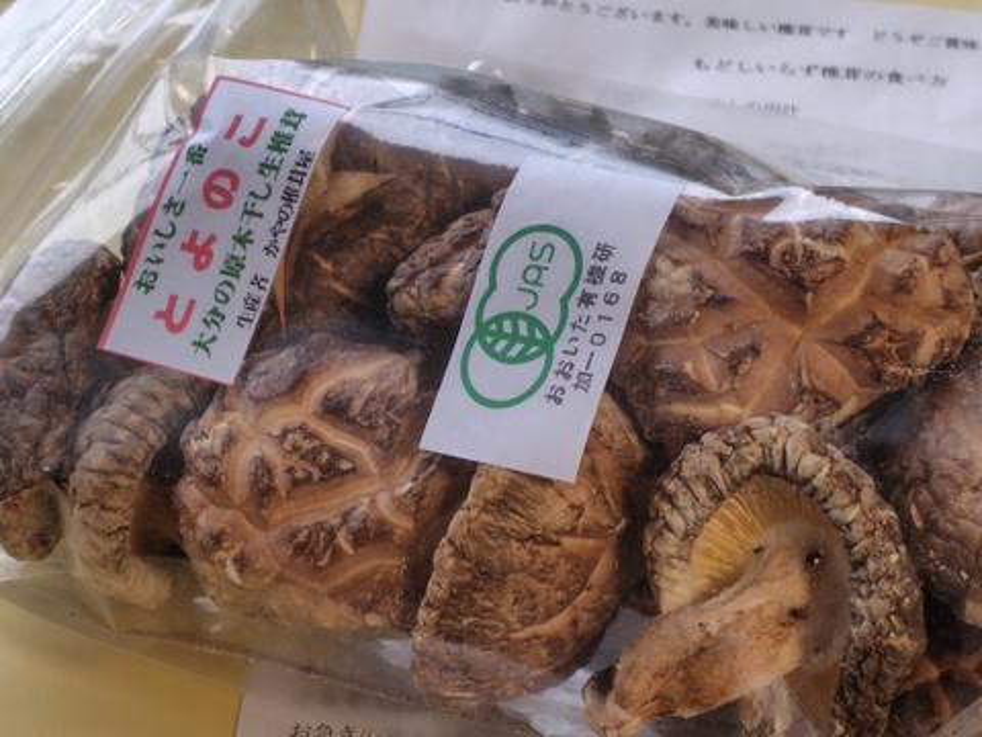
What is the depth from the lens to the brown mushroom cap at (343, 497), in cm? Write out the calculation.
Opposite edges: (177, 483), (469, 483)
Real span across the line of sight ~ 4.7 cm
Apparent span = 469 - 177 = 292 px
Focal length ~ 650 px
Depth = focal length * real span / apparent span = 650 * 4.7 / 292 = 10.5 cm
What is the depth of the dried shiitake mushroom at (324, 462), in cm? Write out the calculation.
Opposite edges: (177, 483), (468, 483)
Real span across the line of sight ~ 4.7 cm
Apparent span = 468 - 177 = 291 px
Depth = focal length * real span / apparent span = 650 * 4.7 / 291 = 10.5 cm
